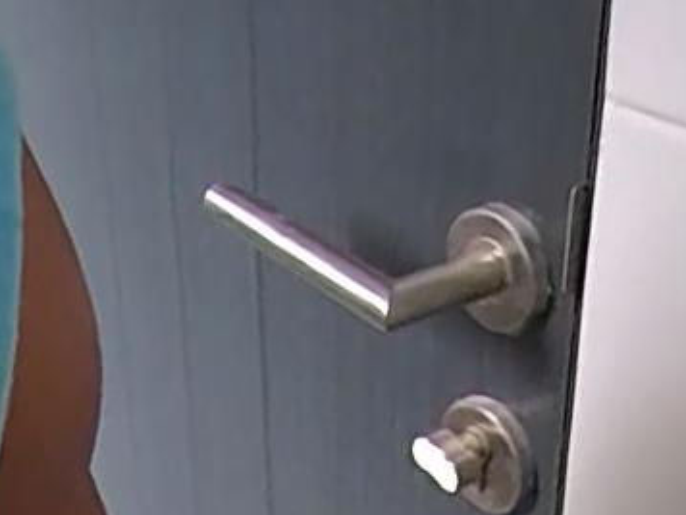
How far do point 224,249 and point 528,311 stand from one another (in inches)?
9.48

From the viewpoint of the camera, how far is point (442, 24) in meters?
0.458

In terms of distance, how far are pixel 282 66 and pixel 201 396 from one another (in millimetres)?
266

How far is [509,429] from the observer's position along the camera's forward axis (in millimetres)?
494

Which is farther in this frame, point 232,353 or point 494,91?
point 232,353

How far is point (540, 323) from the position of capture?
1.500ft

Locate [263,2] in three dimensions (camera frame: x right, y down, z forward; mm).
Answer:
(-39, -125, 564)

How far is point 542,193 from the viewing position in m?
0.430

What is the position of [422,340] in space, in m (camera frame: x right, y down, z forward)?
(0.036, 0.037, 0.510)

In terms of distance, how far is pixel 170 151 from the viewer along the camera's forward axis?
67.2 cm

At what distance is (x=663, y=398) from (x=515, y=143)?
11.1 cm

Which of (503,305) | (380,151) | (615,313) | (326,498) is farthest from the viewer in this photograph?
(326,498)

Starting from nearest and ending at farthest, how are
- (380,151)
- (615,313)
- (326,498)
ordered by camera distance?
(615,313) < (380,151) < (326,498)

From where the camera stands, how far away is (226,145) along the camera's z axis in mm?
628

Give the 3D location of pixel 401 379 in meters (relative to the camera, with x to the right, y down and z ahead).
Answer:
(0.028, 0.057, 0.537)

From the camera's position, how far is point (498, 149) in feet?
1.477

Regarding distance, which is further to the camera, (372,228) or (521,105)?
(372,228)

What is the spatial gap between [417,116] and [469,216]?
0.187 ft

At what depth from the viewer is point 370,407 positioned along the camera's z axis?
1.876 feet

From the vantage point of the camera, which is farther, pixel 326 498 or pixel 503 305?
pixel 326 498

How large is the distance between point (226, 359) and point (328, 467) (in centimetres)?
10.2

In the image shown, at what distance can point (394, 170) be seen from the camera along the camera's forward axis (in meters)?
0.527

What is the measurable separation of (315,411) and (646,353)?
25.2cm
